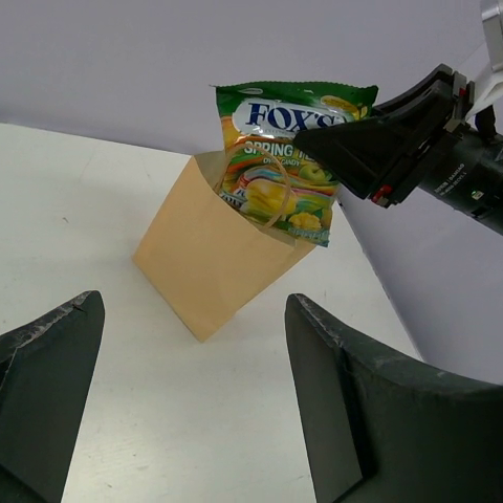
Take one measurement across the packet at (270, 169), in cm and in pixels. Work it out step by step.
Real size: about 13.1 cm
Edges: (254, 220), (299, 82)
Apparent size = sqrt((299 - 254)^2 + (220 - 82)^2) = 145 px
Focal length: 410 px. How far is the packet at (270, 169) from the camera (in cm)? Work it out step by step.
Depth = focal length * real size / apparent size = 410 * 13.1 / 145 = 37.0 cm
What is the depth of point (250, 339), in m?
0.584
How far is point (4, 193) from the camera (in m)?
0.532
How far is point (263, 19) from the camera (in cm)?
58.0
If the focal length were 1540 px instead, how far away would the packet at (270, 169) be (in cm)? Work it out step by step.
Depth = focal length * real size / apparent size = 1540 * 13.1 / 145 = 139.1 cm
